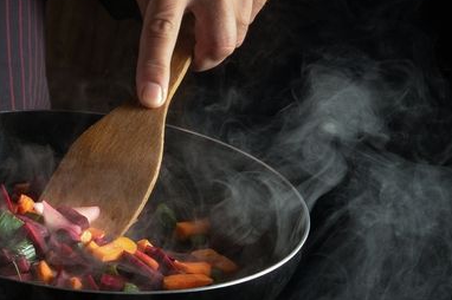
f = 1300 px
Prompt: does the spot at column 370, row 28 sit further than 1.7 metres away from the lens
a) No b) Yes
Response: a

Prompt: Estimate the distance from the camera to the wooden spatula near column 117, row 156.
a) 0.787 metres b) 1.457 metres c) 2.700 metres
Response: a

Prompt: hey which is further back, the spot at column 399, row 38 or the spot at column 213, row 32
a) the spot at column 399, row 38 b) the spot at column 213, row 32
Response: a

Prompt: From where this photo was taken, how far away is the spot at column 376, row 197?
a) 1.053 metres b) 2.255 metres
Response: a

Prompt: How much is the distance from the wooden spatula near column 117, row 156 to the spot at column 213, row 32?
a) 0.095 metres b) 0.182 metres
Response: a

